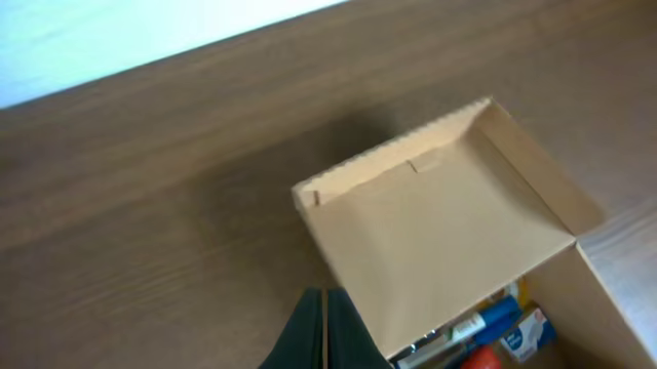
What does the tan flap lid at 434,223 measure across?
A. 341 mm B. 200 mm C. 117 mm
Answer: B
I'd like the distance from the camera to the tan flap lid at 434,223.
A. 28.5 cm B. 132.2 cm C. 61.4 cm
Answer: A
